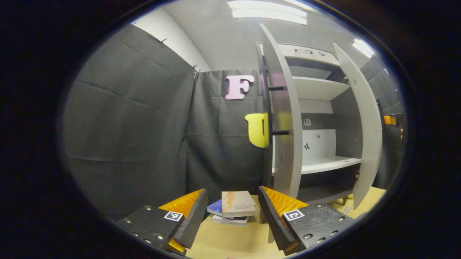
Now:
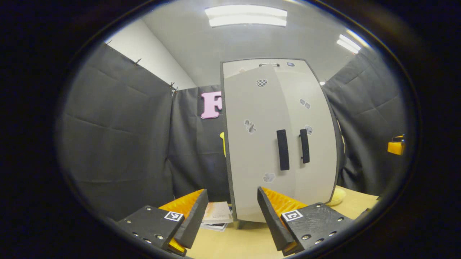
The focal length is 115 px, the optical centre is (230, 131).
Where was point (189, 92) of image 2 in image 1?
[213, 74]
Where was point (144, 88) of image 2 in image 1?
[171, 67]
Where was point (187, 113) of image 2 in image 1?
[210, 93]
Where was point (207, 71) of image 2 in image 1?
[226, 59]
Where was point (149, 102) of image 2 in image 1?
[174, 79]
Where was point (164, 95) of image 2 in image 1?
[186, 75]
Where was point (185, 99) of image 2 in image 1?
[208, 81]
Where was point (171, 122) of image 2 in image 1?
[192, 100]
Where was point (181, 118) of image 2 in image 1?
[202, 97]
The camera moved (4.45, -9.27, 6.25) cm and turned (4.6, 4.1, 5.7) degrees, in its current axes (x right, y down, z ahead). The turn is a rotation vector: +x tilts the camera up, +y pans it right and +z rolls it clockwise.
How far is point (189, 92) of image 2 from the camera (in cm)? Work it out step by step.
Same point in image 1: (213, 74)
Lens distortion: too large to triangulate
Depth by eye ≈ 71.7 cm
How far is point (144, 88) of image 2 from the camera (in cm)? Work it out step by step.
Same point in image 1: (171, 67)
Lens distortion: too large to triangulate
Depth by eye ≈ 50.2 cm
